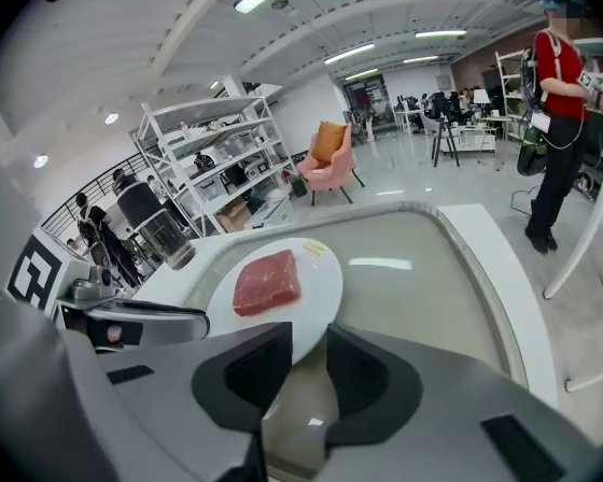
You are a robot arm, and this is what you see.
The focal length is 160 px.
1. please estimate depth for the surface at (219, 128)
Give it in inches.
about 66.5 in
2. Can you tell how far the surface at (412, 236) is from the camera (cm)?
about 14.7 cm
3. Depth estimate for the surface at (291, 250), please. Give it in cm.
about 15.8 cm
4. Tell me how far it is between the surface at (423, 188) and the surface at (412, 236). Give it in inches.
about 77.7 in
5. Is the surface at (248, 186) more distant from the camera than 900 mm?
yep
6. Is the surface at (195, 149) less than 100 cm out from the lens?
nope
